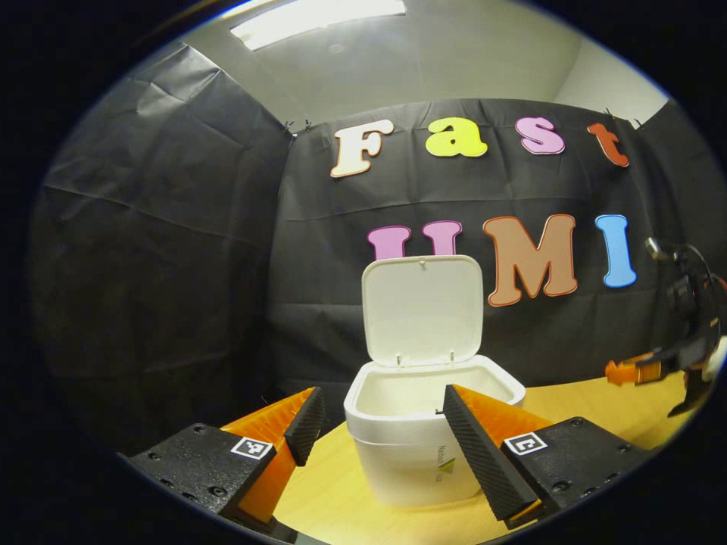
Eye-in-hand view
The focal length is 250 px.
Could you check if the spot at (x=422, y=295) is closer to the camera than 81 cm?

yes

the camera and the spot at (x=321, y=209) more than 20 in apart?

yes

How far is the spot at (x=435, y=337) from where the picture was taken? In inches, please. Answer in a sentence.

The estimated depth of the spot at (x=435, y=337) from the camera is 13.6 in.

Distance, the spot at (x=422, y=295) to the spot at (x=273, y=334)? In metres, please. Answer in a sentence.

The 3D distance between the spot at (x=422, y=295) and the spot at (x=273, y=334) comes to 0.744 m.

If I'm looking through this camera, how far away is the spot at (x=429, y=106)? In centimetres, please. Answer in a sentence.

Along the camera's viewing axis, the spot at (x=429, y=106) is 72.9 cm out.

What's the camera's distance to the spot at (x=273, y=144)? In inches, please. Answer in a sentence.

The spot at (x=273, y=144) lies at roughly 32.0 in from the camera.

